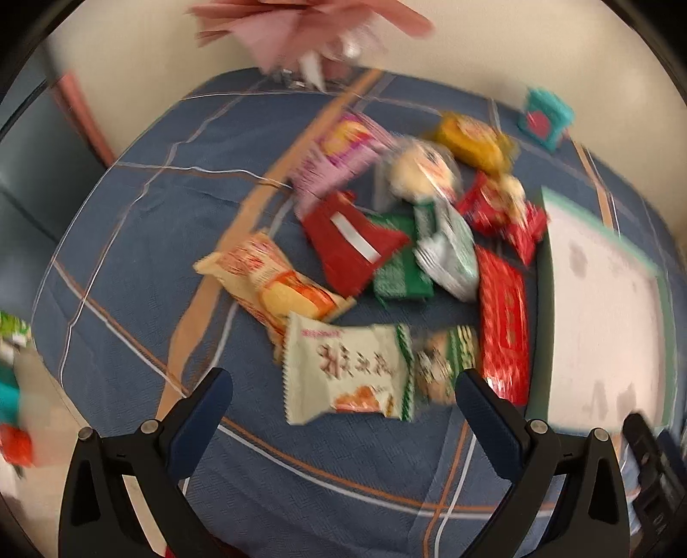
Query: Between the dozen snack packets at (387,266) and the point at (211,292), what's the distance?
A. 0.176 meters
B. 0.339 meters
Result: A
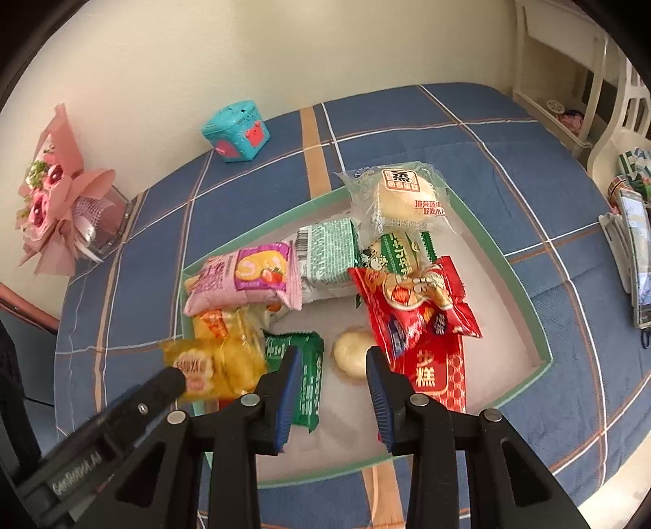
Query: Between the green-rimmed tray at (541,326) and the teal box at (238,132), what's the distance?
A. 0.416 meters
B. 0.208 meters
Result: A
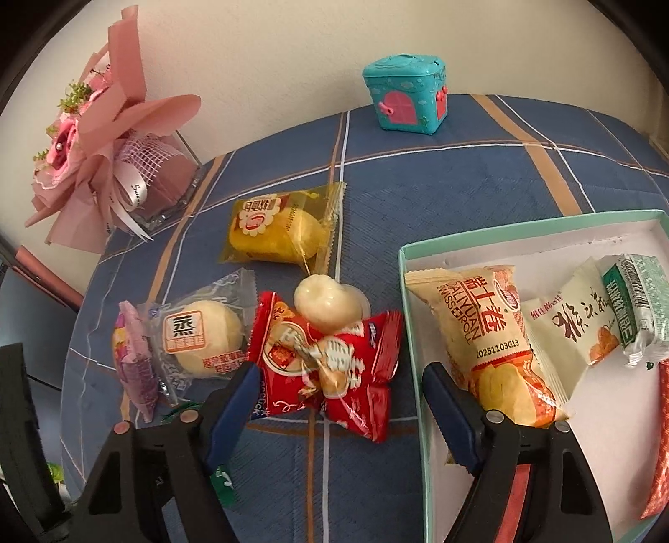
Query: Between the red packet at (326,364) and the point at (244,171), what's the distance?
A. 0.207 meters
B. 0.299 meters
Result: B
